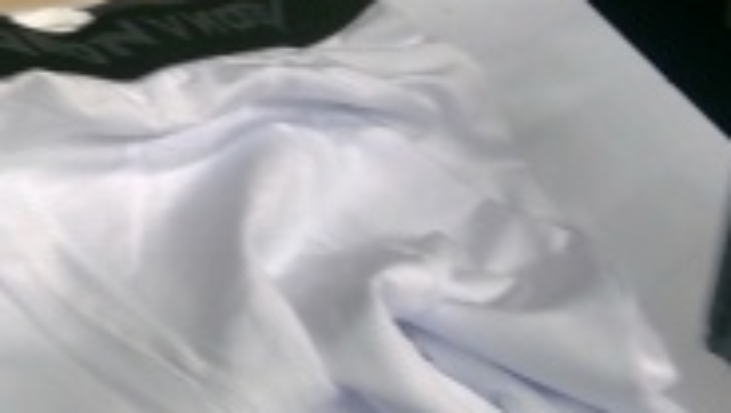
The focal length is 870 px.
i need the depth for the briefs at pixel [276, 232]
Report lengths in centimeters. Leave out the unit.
28.7
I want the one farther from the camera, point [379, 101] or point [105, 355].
point [379, 101]
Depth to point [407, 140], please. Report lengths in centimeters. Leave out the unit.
36.0
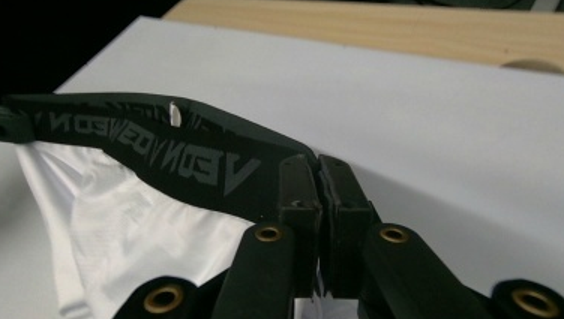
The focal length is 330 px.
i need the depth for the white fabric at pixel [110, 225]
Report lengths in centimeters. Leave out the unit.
22.4
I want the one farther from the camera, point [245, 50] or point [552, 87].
point [245, 50]
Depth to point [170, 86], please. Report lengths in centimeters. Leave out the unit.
38.3
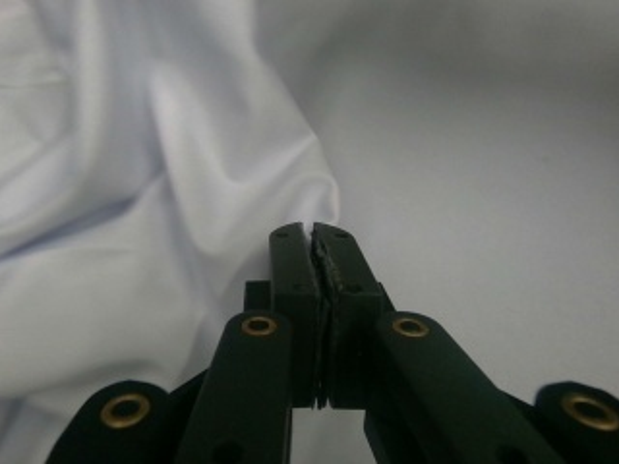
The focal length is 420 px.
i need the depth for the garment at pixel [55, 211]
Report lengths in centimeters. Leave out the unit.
12.7
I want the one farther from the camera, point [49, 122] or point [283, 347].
point [49, 122]
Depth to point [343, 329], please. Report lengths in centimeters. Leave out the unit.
7.9
